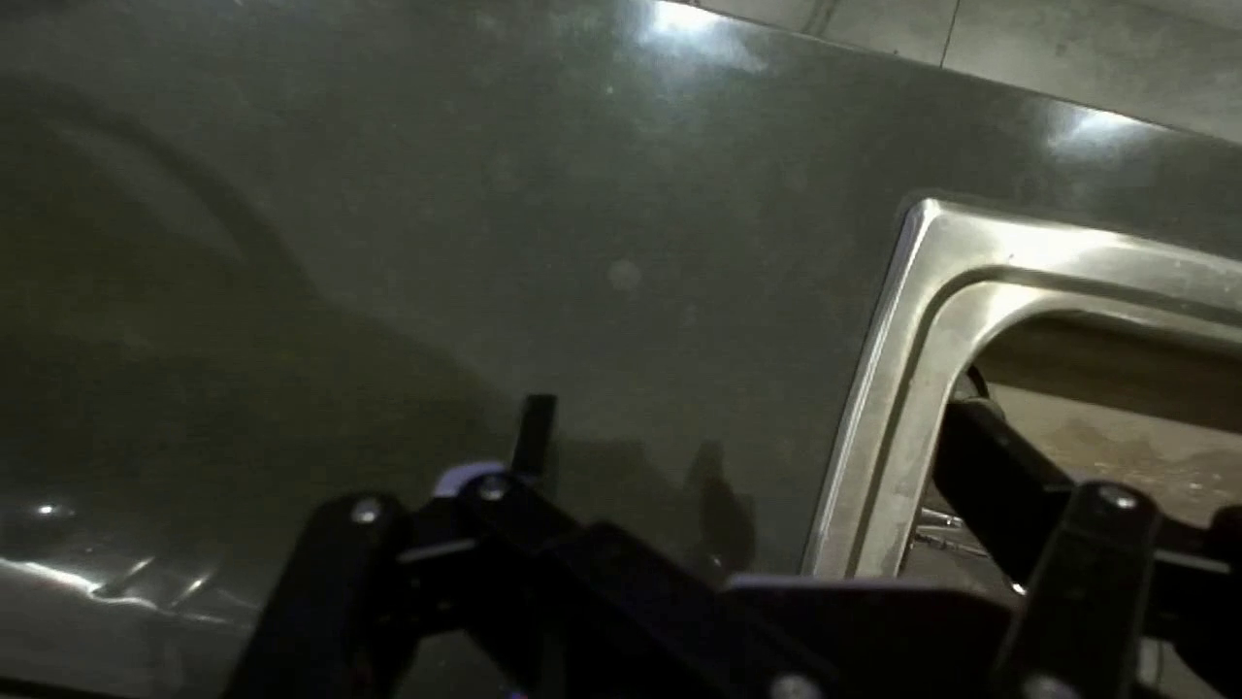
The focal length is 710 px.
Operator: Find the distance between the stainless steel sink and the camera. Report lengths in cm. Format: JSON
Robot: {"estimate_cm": 30.6}
